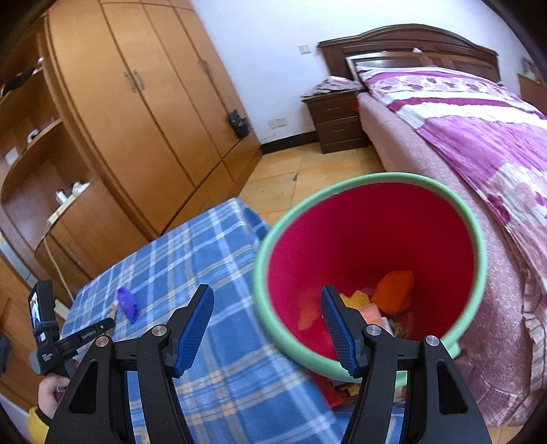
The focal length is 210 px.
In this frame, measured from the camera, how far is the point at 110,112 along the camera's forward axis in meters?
0.641

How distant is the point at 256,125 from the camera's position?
1.998 metres

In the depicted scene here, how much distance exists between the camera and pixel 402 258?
1.003 feet

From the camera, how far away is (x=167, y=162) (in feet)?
3.264

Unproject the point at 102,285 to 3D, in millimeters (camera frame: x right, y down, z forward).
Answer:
(-411, 126, 394)

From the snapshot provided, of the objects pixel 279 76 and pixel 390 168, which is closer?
pixel 390 168

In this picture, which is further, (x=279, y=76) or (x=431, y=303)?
(x=279, y=76)

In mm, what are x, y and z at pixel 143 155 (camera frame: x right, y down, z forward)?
(-609, -382, 847)

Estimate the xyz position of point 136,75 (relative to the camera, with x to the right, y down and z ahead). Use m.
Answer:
(-0.713, -0.854, 0.726)

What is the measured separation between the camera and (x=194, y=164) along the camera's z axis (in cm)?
119.3

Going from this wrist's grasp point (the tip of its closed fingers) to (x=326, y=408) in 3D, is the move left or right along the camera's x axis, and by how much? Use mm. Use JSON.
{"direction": "right", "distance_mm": 47}

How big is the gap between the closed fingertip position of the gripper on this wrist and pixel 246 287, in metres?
0.122

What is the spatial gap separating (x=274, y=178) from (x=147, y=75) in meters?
1.249

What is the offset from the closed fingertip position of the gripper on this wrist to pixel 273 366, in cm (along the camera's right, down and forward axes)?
(0.3, 8.2, 3.2)

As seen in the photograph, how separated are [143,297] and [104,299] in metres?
0.159

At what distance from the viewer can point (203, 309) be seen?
0.321 feet

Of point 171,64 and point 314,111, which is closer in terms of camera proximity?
point 171,64

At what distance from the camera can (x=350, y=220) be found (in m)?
0.297

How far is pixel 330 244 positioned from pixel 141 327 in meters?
0.317

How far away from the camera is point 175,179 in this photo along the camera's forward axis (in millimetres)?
1048

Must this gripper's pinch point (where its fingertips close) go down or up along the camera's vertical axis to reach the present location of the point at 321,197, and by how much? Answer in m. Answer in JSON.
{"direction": "up", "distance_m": 0.086}

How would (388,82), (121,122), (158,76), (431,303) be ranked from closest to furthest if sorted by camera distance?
(431,303), (121,122), (158,76), (388,82)

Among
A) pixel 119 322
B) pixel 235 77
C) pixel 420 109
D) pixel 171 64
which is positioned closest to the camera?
pixel 119 322

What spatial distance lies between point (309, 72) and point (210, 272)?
1993 millimetres

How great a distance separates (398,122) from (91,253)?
1450 millimetres

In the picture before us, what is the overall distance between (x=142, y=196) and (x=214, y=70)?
4.458ft

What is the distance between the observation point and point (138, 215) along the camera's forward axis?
0.833 m
